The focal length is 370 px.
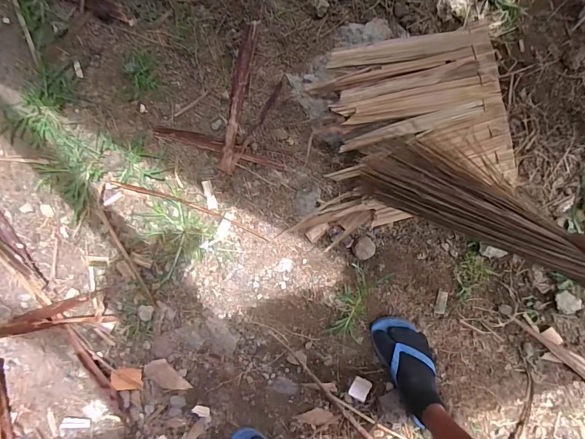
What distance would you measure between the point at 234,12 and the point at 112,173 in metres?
0.450

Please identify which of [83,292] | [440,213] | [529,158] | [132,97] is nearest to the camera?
[440,213]

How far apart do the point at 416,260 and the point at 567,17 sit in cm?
59.4

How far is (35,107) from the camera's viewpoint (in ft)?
2.933

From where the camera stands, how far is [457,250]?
78.9cm

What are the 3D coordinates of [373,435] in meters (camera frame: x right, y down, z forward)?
(0.196, 0.517, 0.861)

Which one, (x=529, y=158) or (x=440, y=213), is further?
(x=529, y=158)

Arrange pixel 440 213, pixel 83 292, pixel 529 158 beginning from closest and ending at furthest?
pixel 440 213 < pixel 529 158 < pixel 83 292

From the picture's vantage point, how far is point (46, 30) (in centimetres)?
88.2

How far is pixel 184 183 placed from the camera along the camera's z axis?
869 millimetres

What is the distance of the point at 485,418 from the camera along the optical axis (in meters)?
0.814

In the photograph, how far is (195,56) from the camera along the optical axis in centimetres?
82.1

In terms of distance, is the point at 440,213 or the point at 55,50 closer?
the point at 440,213

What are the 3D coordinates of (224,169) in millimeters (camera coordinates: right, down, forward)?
(-145, -110, 826)

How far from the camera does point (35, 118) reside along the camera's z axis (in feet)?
2.948

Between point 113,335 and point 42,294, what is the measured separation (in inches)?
7.74

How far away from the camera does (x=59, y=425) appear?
99.5cm

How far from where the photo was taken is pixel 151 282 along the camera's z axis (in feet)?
2.989

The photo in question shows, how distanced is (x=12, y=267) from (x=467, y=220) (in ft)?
3.424

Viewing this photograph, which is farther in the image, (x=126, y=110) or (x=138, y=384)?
(x=138, y=384)

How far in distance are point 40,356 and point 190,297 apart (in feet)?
1.388

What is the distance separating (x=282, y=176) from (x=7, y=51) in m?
0.701

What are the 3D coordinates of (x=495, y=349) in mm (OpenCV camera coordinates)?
(471, 302, 806)
